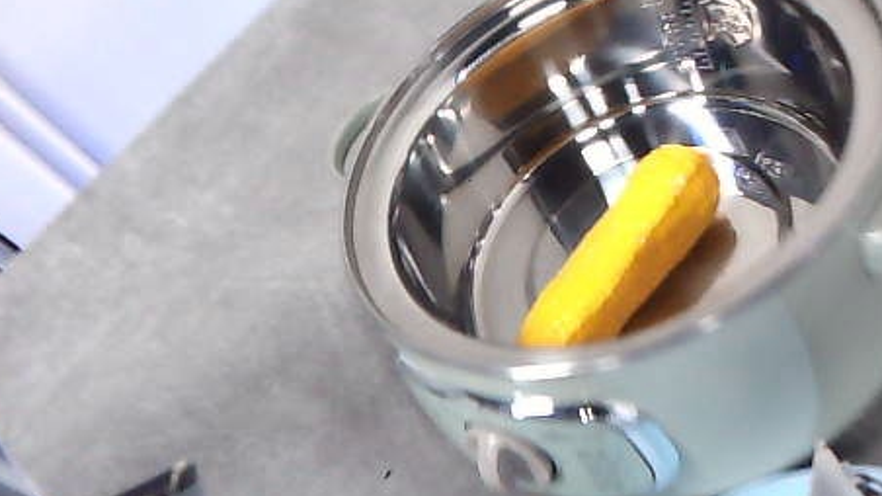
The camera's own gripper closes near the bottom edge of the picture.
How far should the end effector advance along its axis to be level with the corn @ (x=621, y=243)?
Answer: Looking down the gripper's axis, the fingertips are behind the corn @ (x=621, y=243) by 0.261 meters.
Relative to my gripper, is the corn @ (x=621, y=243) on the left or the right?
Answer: In the photo, the corn @ (x=621, y=243) is found to the right of the gripper.
